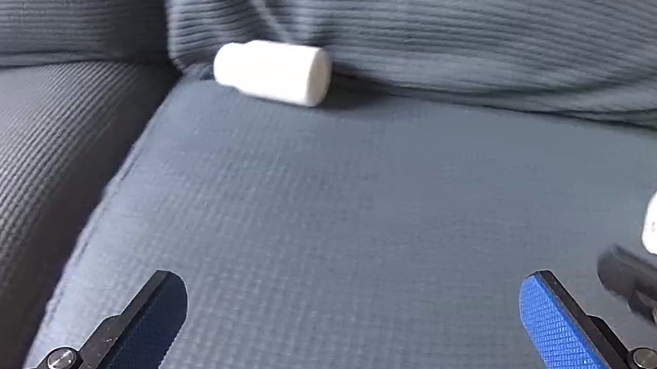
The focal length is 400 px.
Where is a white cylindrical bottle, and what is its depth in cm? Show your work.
Pixel: (284, 72)
Edges: (268, 99), (276, 42)
Apparent size = √((276 − 268)² + (99 − 42)²) = 58 px
Actual size ≈ 4.2 cm
Distance from the camera = focal length × actual size / apparent size = 400 × 4.2 / 58 = 29.0 cm
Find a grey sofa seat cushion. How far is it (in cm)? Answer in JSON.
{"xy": [11, 160], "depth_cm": 20.3}
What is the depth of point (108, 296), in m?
0.168
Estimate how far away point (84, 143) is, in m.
0.246
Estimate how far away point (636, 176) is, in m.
0.268
